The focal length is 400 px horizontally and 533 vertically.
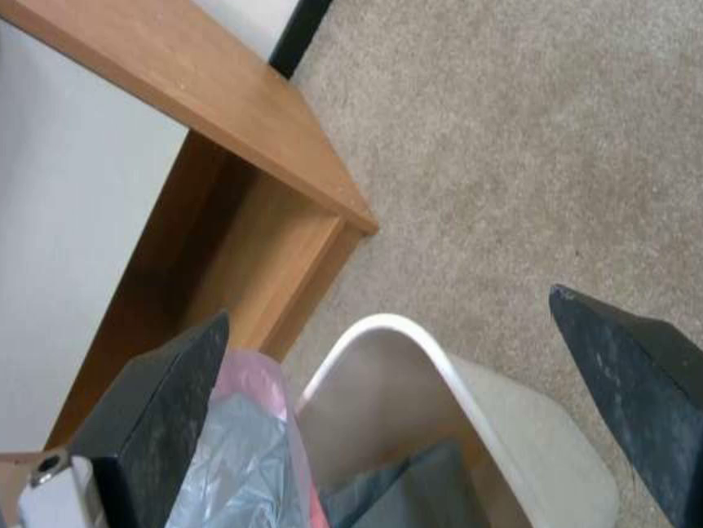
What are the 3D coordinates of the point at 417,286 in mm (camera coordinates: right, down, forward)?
(85, 21, 509)

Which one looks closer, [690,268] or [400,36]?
[690,268]

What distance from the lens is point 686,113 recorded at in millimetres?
356

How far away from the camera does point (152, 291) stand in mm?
782

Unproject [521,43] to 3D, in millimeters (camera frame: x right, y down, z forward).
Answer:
(213, -206, 489)

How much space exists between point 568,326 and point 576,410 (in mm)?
311

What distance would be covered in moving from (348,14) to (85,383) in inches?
24.49

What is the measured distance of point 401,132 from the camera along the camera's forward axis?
0.58m

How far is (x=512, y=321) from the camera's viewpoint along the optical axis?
422 millimetres

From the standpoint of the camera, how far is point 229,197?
2.358 ft

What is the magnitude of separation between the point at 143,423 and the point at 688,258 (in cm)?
42.2

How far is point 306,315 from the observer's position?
625 millimetres

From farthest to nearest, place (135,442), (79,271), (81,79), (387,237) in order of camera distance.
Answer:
(387,237)
(79,271)
(81,79)
(135,442)

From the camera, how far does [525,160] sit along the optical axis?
0.45 meters

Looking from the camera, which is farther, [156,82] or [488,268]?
[488,268]

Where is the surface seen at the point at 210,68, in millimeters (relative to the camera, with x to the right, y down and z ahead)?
(-169, -178, 484)

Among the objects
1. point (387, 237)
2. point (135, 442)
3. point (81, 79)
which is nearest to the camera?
point (135, 442)

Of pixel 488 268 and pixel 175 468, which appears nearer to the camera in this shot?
pixel 175 468

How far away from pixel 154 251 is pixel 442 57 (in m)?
0.59

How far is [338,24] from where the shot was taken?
73.6 centimetres

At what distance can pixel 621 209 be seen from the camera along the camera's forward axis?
1.232 feet

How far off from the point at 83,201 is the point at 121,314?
15.16 inches

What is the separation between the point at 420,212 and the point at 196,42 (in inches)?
13.08
